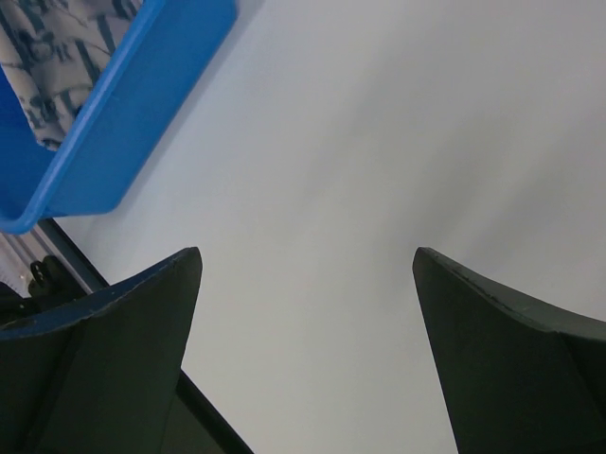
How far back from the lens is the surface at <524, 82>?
353 millimetres.
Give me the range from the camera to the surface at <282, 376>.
406 millimetres.
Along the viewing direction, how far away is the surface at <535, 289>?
329 millimetres.
